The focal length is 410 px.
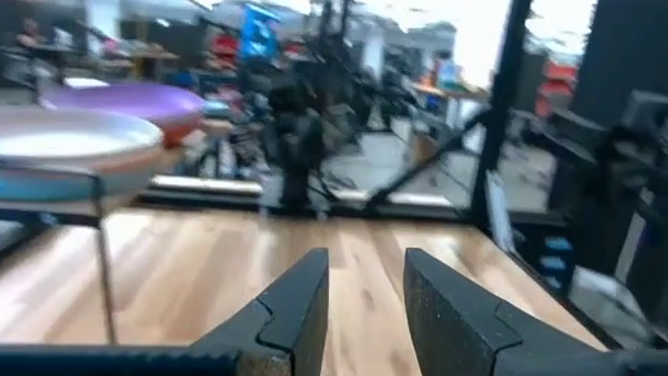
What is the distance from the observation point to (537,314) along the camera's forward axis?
0.515m

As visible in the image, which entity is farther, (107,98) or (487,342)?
(107,98)

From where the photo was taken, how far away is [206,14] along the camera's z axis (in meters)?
4.172

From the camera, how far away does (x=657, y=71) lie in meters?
1.903

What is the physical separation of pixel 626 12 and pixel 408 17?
214.6 cm

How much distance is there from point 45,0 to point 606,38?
4.892 meters

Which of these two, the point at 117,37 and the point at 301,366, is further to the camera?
the point at 117,37

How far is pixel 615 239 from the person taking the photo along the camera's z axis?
2.709 feet

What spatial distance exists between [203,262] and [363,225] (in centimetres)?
30.8

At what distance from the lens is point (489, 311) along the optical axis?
2.72 inches

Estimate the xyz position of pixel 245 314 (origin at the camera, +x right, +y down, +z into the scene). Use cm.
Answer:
(-1.5, 2.1, 6.8)

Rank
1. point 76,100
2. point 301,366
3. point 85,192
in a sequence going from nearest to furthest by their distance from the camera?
point 301,366 < point 85,192 < point 76,100

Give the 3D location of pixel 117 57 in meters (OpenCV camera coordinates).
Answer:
(-2.240, -1.346, 4.252)

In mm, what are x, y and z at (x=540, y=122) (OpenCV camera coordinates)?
(524, -166, 1042)

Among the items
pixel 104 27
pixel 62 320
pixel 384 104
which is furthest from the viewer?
pixel 104 27

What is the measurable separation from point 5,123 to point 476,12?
13.540 ft

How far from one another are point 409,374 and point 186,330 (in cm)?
22.8

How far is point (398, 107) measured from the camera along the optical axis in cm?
240.5

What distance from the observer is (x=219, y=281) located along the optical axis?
51.9 centimetres

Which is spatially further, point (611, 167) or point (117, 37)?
point (117, 37)

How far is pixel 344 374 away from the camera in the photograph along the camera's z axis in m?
0.381

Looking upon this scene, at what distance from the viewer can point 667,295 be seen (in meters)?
1.990

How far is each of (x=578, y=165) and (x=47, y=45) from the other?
5013 millimetres
